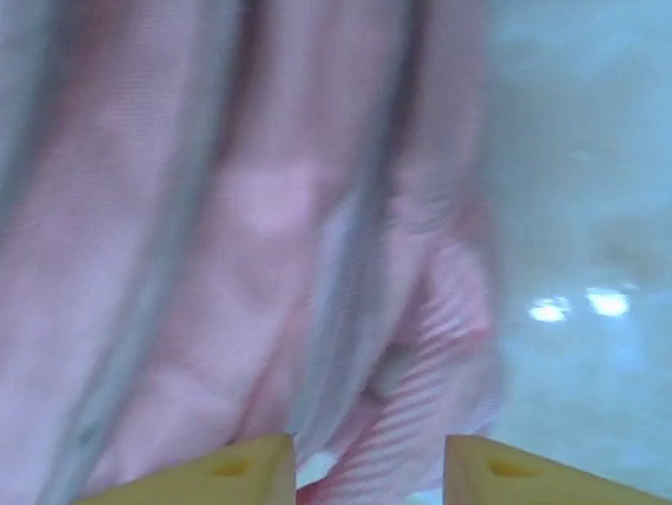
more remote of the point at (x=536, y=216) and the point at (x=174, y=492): the point at (x=536, y=216)
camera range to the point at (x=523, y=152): 18.8cm
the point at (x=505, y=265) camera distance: 20.2cm
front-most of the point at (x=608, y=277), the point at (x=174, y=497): the point at (x=174, y=497)
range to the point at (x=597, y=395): 21.3cm
